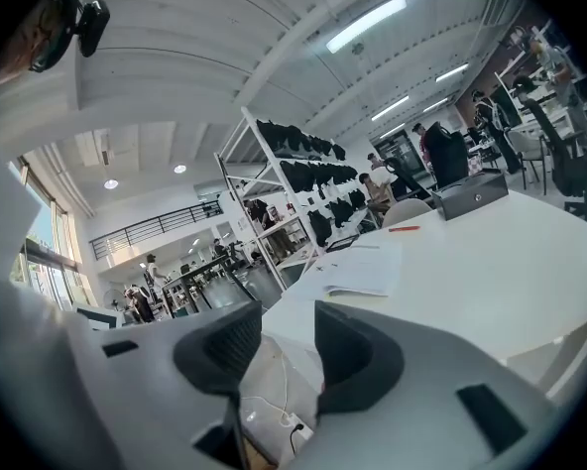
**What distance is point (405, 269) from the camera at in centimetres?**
30.0

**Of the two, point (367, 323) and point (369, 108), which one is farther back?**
point (369, 108)

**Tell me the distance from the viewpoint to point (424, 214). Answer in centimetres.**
48.6

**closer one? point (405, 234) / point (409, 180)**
point (405, 234)

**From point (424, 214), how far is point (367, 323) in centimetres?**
65.2

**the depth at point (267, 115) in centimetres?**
217.8

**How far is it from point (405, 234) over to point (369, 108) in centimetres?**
465.1

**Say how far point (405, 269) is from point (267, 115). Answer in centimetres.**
297.0

